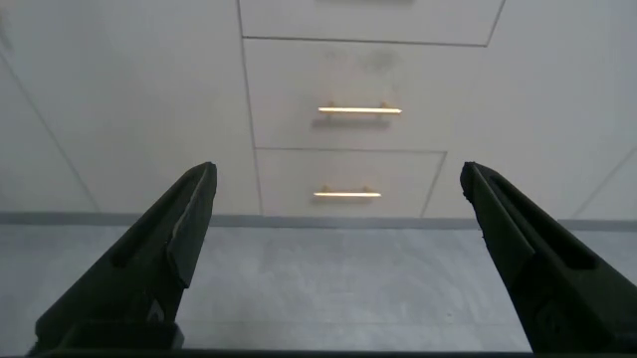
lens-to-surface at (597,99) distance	64 centimetres.
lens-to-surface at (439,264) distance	84 centimetres.
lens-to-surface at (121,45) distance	53 centimetres.
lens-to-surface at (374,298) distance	77 centimetres.
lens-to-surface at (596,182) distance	82 centimetres.
